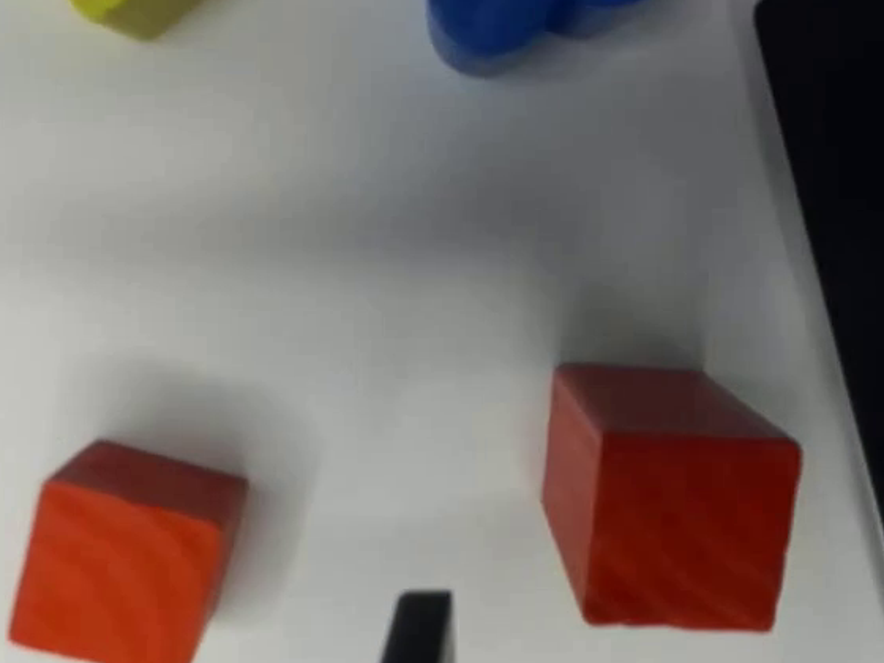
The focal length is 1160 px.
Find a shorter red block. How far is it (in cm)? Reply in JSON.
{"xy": [116, 570], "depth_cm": 18.7}
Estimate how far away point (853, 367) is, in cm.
21.6
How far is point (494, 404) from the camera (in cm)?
21.7
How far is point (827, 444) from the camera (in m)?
0.225
